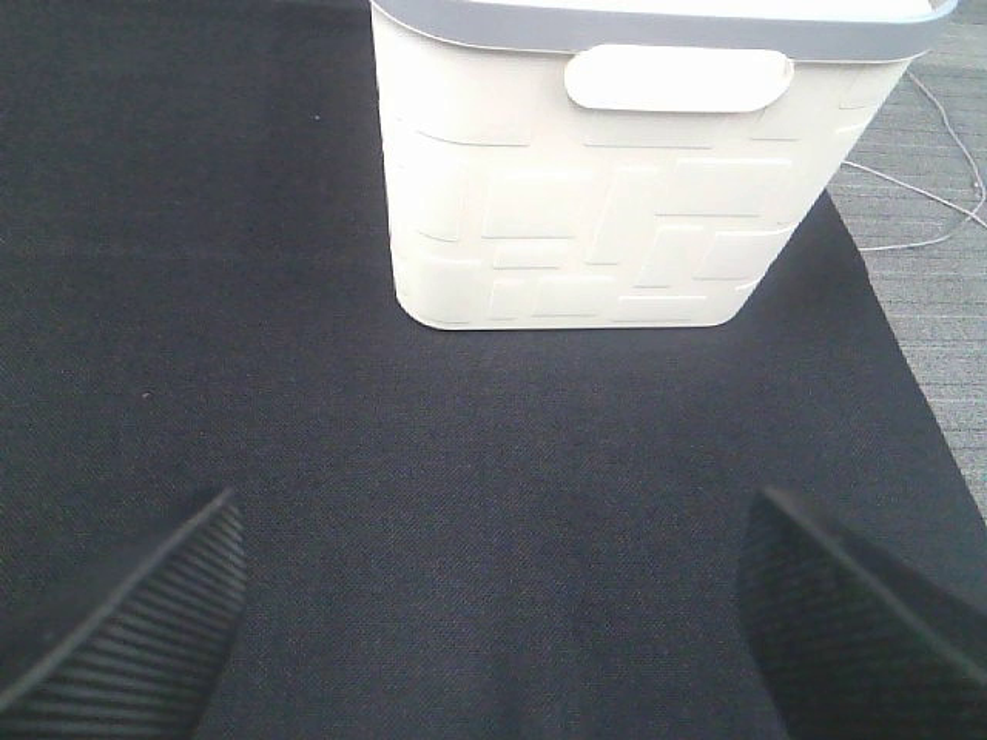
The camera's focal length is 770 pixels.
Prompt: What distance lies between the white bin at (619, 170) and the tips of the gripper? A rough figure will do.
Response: 26 centimeters.

